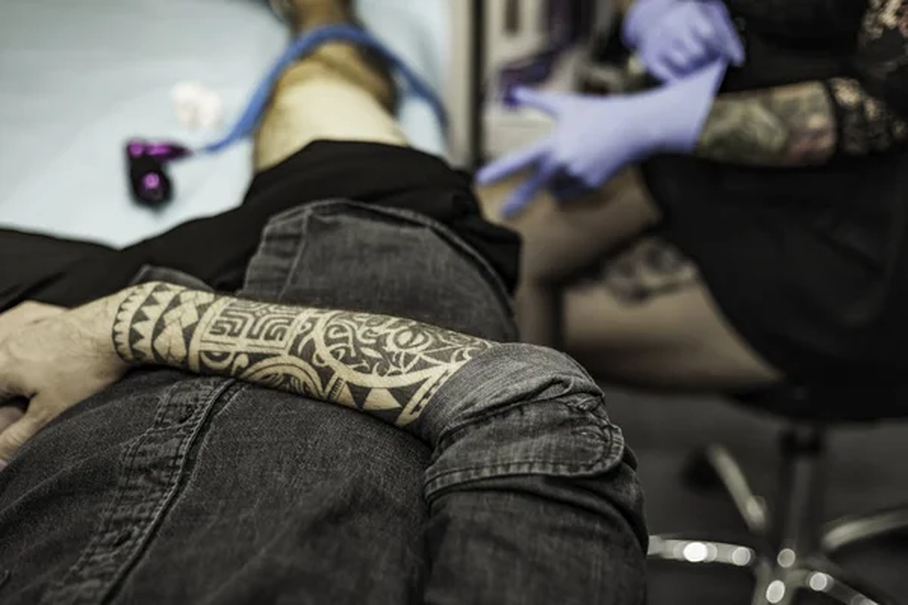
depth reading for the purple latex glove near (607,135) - 1.22m
